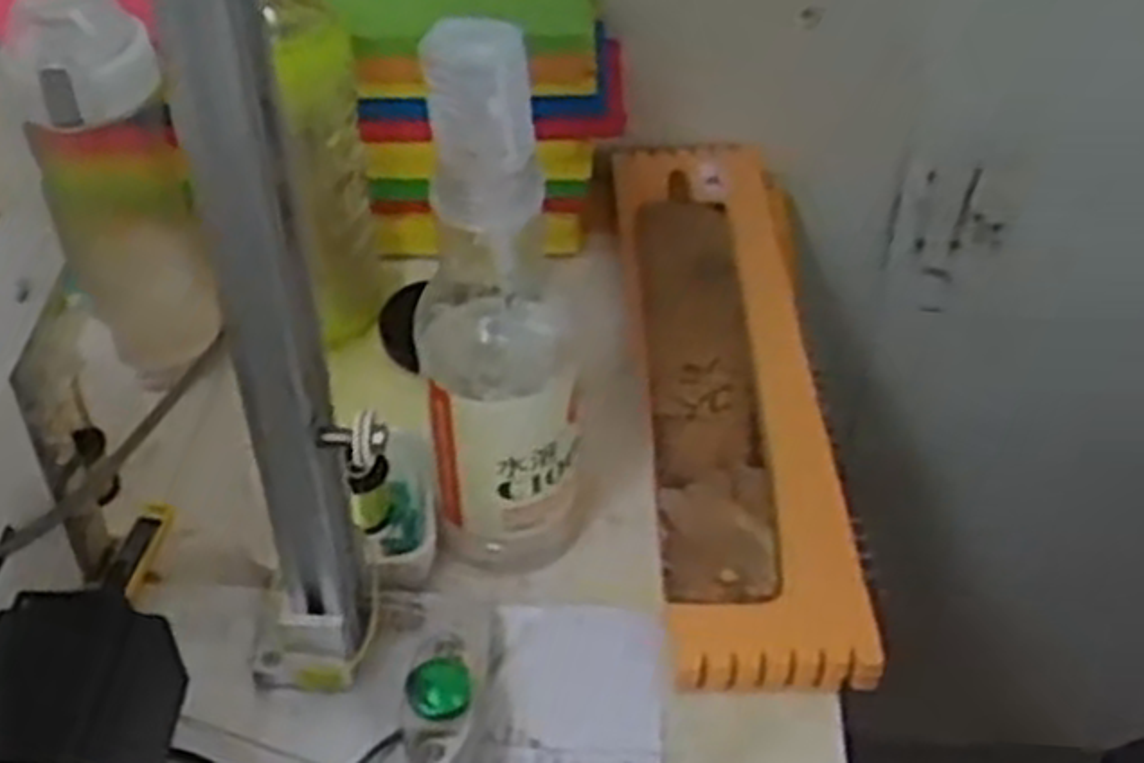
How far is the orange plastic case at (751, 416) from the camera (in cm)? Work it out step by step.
Endpoints: (712, 145), (783, 690)
Actual size: about 25.9 cm
Size in the image = sqrt((783 - 712)^2 + (690 - 145)^2) = 550 px
Focal length: about 1360 px
Depth = focal length * actual size / size in the image = 1360 * 25.9 / 550 = 64.0 cm
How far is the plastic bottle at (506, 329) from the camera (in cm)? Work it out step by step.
Endpoints: (443, 17), (523, 571)
Actual size: about 21.3 cm
Size in the image = sqrt((523 - 443)^2 + (571 - 17)^2) = 560 px
Depth = focal length * actual size / size in the image = 1360 * 21.3 / 560 = 51.7 cm
